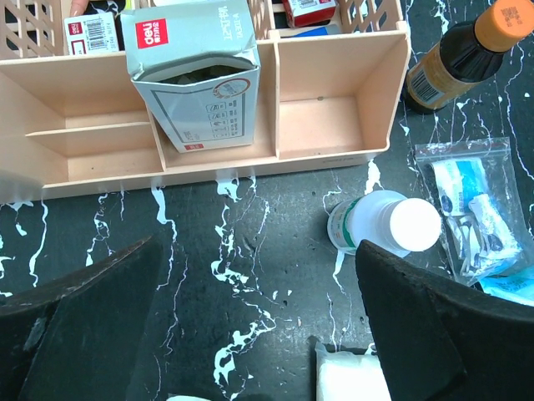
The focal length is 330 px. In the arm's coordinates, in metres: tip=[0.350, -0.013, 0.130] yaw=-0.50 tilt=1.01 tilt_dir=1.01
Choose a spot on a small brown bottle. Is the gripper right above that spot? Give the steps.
Small brown bottle: pixel (471, 49)
Spot straight below the gripper: (246, 245)
Gap right in the image ≈ 0.144 m
Gap up in the image ≈ 0.127 m
Image right, in the arm's axes = (cos(yaw), sin(yaw)) = (cos(-0.50), sin(-0.50)) = (0.878, -0.479)
Image up, in the arm's axes = (-sin(yaw), cos(yaw)) = (0.479, 0.878)
Move = gap right × image right + gap up × image up = 0.144 × (0.878, -0.479) + 0.127 × (0.479, 0.878) = (0.187, 0.043) m
Goal = tip + move = (0.350, -0.013) + (0.187, 0.043) = (0.537, 0.030) m
Distance to move = √(0.187² + 0.043²) = 0.192 m
Lined up (within 0.02 m)? 0.192 ≥ 0.02, so no
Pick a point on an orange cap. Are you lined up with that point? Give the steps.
Orange cap: pixel (506, 21)
Spot straight below the gripper: (246, 245)
Gap right in the image ≈ 0.150 m
Gap up in the image ≈ 0.132 m
Image right, in the arm's axes = (cos(yaw), sin(yaw)) = (cos(-0.50), sin(-0.50)) = (0.878, -0.479)
Image up, in the arm's axes = (-sin(yaw), cos(yaw)) = (0.479, 0.878)
Move = gap right × image right + gap up × image up = 0.150 × (0.878, -0.479) + 0.132 × (0.479, 0.878) = (0.195, 0.044) m
Goal = tip + move = (0.350, -0.013) + (0.195, 0.044) = (0.545, 0.031) m
Distance to move = √(0.195² + 0.044²) = 0.200 m
Lined up (within 0.02 m)? 0.200 ≥ 0.02, so no
